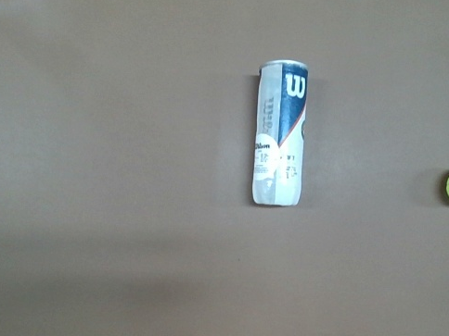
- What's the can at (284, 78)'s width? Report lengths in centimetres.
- About 7 centimetres.
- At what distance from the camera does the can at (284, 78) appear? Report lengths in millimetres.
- About 518 millimetres.
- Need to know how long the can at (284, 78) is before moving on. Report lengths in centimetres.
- About 21 centimetres.
